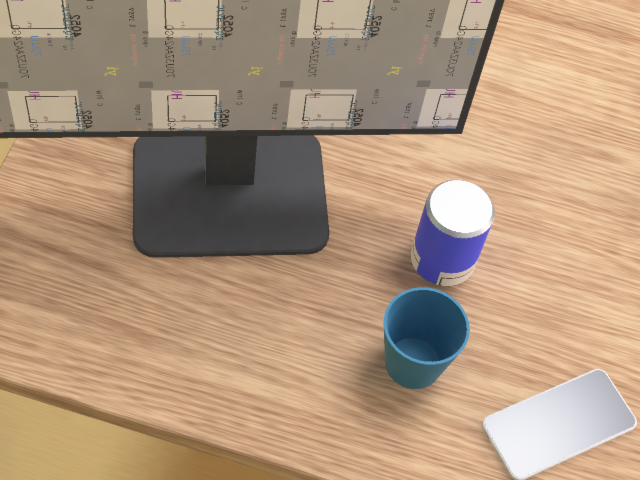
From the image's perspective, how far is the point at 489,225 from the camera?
4.009 feet

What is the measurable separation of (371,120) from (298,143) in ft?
0.528

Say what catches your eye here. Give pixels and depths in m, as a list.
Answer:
- cup [423,336]: 1.254 m
- can [452,232]: 1.211 m

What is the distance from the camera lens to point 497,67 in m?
1.483

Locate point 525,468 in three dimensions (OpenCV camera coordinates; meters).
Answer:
(0.209, 0.233, 1.187)

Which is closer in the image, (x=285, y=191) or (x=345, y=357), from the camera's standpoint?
(x=345, y=357)

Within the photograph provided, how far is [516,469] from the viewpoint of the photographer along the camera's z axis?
118.5 centimetres

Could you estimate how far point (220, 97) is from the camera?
3.889 ft

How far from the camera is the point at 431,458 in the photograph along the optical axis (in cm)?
119.2

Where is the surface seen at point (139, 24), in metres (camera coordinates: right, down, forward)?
(-0.168, -0.201, 1.085)

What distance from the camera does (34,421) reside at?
2.069 meters

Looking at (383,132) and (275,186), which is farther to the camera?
(275,186)

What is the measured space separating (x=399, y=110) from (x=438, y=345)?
0.832 feet

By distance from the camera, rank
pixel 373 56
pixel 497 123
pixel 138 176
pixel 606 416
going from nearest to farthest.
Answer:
pixel 373 56 → pixel 606 416 → pixel 138 176 → pixel 497 123

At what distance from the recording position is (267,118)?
122.1 cm

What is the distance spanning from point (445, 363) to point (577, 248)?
0.910 feet

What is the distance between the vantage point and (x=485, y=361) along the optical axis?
1257mm

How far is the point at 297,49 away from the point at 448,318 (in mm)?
319
